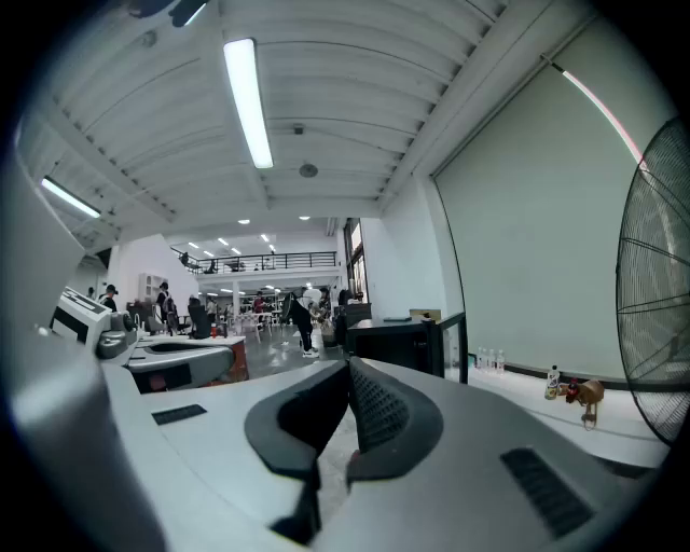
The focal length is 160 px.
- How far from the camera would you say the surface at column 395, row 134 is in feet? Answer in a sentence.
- In camera coordinates, the surface at column 395, row 134 has a depth of 5.2 feet.
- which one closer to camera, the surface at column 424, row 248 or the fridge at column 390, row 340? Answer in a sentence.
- Of the surface at column 424, row 248 and the fridge at column 390, row 340, nearest the camera position is the fridge at column 390, row 340.
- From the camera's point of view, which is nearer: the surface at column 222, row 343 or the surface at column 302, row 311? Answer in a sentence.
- Between the surface at column 222, row 343 and the surface at column 302, row 311, the one more in the foreground is the surface at column 222, row 343.
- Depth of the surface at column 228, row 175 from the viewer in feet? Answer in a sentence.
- Judging by eye, the surface at column 228, row 175 is 5.9 feet from the camera.
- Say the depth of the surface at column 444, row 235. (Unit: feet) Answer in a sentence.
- Looking through the camera, the surface at column 444, row 235 is about 5.5 feet away.
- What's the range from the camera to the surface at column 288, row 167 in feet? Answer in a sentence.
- The camera is separated from the surface at column 288, row 167 by 6.4 feet.
